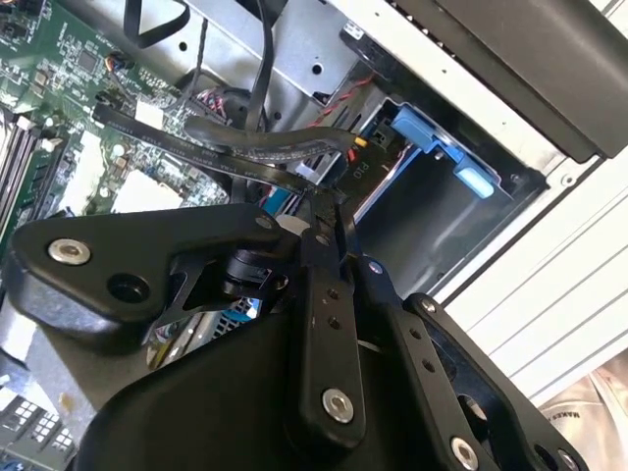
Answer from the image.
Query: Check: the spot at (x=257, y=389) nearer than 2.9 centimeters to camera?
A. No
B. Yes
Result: A
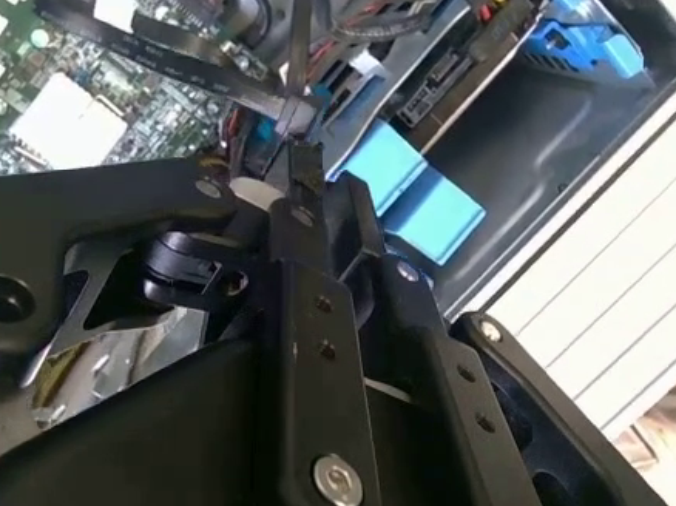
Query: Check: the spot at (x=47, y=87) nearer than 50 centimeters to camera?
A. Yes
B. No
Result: A
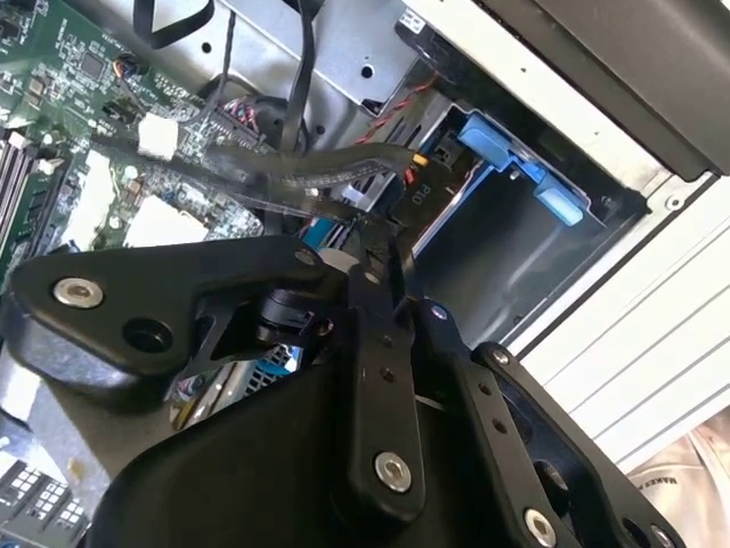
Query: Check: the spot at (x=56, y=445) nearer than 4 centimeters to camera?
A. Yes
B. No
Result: B
